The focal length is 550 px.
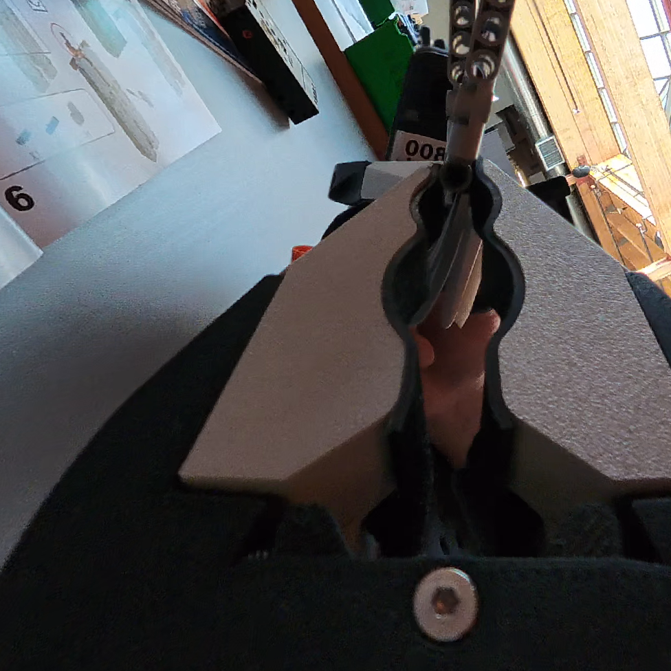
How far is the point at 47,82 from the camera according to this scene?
200mm

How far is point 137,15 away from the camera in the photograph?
29.1cm

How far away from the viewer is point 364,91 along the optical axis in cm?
85.6

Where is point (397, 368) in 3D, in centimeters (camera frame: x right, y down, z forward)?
(1.0, 0.4, 8.0)

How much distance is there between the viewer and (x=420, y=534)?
0.977 feet

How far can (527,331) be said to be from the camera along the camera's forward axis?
0.266 feet

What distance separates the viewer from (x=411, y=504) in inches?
11.38

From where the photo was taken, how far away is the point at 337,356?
0.08 meters

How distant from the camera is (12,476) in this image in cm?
15.5

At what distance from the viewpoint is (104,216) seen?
215mm
